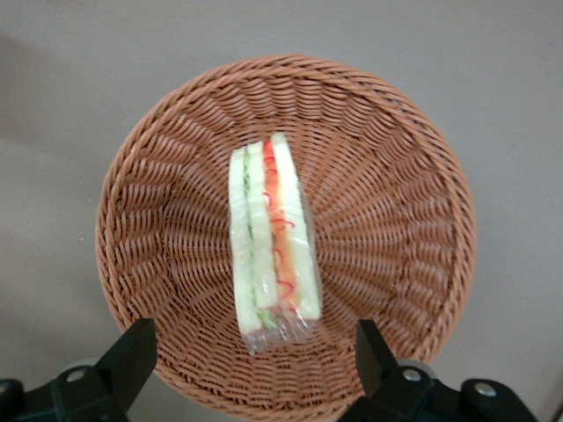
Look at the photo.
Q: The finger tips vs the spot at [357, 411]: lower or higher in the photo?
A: higher
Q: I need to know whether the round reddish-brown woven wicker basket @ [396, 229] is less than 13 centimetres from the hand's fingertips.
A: nope
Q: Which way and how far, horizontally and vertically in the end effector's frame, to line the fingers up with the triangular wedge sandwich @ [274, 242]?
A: right by 0.6 centimetres / up by 2.8 centimetres
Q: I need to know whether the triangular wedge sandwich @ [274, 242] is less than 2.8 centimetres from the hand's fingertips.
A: nope
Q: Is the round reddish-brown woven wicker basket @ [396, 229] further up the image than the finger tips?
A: yep
